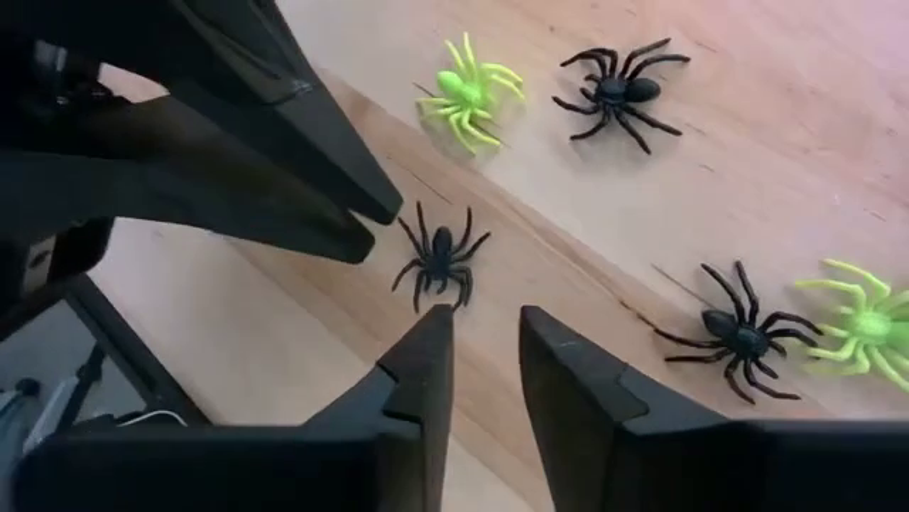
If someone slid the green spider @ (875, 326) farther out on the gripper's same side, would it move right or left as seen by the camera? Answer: right
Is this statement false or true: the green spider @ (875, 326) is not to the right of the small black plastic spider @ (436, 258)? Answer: false
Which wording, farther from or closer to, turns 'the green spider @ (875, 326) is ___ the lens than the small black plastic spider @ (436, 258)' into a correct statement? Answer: closer to
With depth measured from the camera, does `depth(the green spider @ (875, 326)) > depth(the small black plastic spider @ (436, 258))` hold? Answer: no
